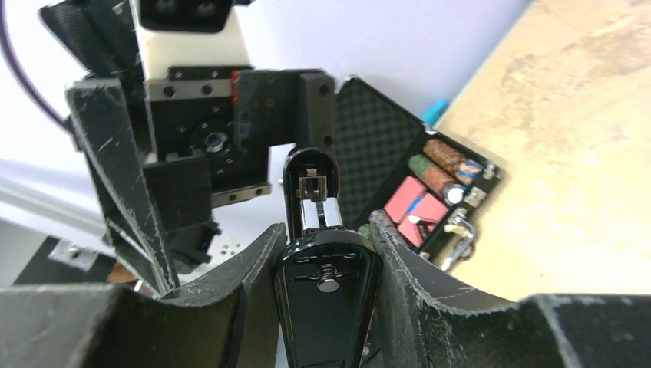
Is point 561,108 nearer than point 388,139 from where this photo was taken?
Yes

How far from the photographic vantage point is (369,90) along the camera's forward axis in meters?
0.707

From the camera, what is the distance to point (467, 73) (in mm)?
777

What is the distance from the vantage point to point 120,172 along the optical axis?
0.157 m

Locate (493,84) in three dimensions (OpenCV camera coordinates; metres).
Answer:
(0.320, -0.206, 0.656)

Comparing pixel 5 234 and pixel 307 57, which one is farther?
pixel 5 234

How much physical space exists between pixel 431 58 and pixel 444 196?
35.2 centimetres

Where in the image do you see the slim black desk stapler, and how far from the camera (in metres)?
[328,300], 0.120 metres

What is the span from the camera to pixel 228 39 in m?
0.189

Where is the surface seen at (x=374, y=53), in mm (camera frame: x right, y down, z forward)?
(93, -296, 727)

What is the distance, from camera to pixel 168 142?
19.8 cm

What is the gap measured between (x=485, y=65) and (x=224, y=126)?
0.669 meters

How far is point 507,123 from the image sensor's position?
1.895 feet

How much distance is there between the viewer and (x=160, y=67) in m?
0.178

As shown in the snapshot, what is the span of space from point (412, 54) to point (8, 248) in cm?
134.9

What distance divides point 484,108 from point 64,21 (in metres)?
0.643

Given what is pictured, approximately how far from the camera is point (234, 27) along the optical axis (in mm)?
187

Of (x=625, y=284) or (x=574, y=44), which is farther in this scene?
(x=574, y=44)
